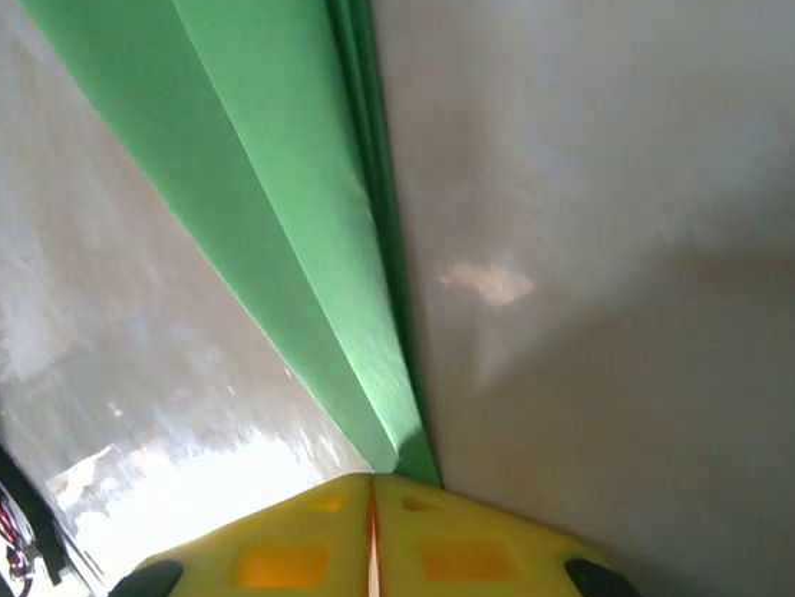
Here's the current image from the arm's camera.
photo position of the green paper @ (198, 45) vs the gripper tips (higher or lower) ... Higher
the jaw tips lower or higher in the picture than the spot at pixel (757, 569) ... Higher
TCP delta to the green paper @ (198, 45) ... Left by 2.6 centimeters, up by 6.9 centimeters, forward by 1.9 centimeters
